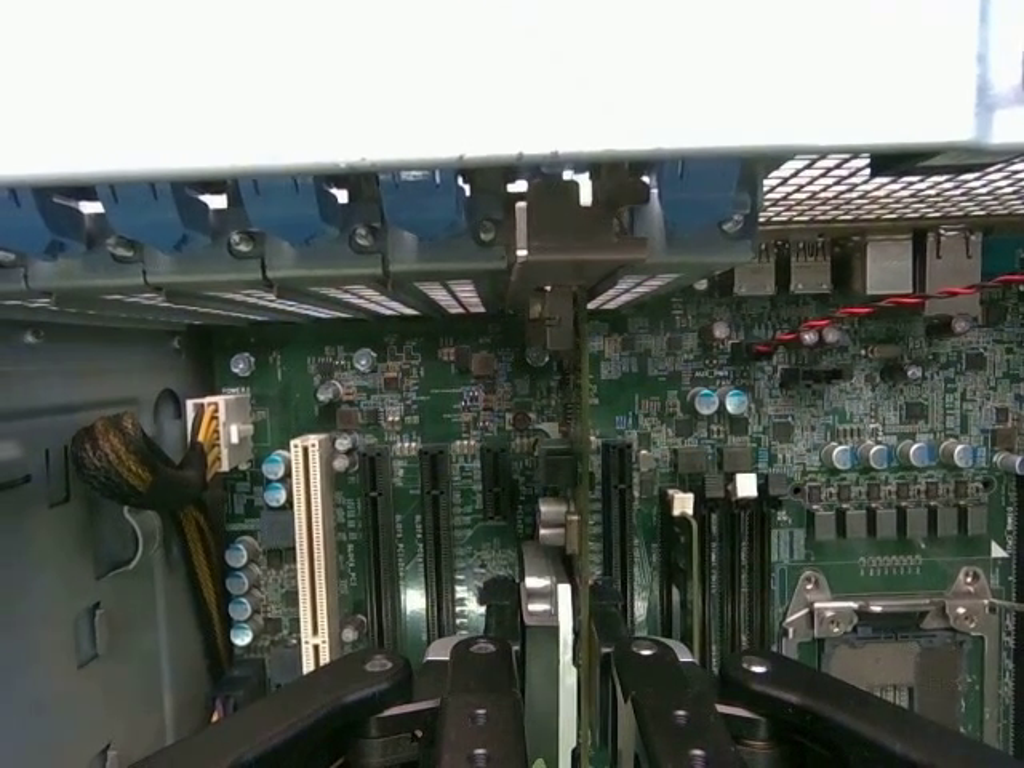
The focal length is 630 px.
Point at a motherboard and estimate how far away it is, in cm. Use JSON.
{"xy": [466, 402], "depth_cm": 21.4}
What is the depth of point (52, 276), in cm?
10.4
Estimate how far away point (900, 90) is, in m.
0.06
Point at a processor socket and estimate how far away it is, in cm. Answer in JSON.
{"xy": [895, 626], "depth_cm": 21.6}
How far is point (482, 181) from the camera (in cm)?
10.2
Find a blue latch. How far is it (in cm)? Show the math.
Position in the image: (424, 199)
Edge pixels: (382, 208), (465, 203)
Size in pixels = sqrt((465 - 382)^2 + (208 - 203)^2) = 83 px
Actual size ≈ 1.2 cm
Depth = focal length * actual size / size in pixels = 630 * 1.2 / 83 = 9.1 cm
